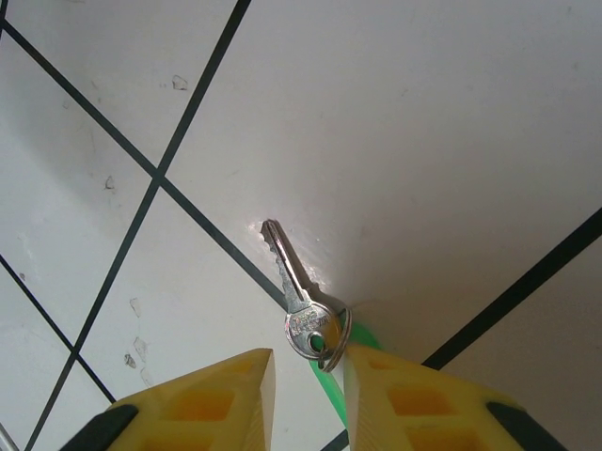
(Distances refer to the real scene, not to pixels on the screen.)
The vector from the spot at (139, 194) to the spot at (32, 42) has a length of 7.6cm.
The spot at (379, 209) lies at a distance from the spot at (209, 328) of about 7.2cm.
The actual distance between the spot at (29, 414) and the spot at (510, 119) is close to 25.4cm.
For the spot at (29, 414) versus the spot at (139, 194), the deeper object is the spot at (29, 414).
